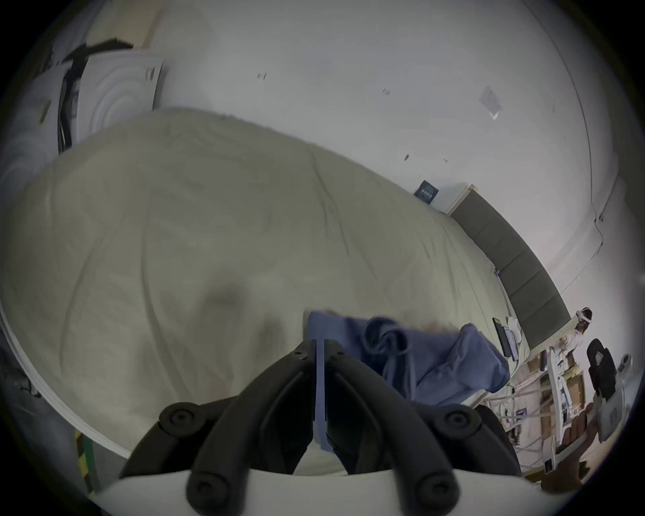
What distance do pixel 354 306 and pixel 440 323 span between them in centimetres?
20.7

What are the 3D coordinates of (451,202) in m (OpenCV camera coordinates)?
(1.028, -0.450, 1.258)

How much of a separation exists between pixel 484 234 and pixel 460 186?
440 millimetres

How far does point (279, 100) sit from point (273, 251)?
39.77 inches

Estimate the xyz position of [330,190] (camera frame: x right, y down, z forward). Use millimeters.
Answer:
(18, -155, 416)

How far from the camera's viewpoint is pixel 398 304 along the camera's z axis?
0.281 m

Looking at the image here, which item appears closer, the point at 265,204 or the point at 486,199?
the point at 265,204

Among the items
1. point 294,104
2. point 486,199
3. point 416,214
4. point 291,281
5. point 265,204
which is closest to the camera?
point 291,281

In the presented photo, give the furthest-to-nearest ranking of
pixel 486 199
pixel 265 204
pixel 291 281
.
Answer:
pixel 486 199 > pixel 265 204 > pixel 291 281

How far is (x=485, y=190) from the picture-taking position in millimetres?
1141

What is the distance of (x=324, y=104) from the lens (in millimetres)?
809

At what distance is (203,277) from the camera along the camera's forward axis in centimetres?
16.8

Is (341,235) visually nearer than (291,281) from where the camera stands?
No

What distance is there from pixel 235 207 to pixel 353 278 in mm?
198

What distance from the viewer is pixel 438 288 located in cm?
38.1

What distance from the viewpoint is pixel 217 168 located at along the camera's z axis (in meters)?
0.283

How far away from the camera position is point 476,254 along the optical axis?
828 mm

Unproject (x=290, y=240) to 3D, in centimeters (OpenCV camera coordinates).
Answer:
(-4.4, -2.5, 25.9)

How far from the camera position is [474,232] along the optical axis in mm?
1022

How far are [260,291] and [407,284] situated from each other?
0.847ft

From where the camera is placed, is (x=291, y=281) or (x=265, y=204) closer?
(x=291, y=281)

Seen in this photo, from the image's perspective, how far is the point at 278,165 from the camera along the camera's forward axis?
0.385 m

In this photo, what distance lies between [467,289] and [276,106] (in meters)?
1.198
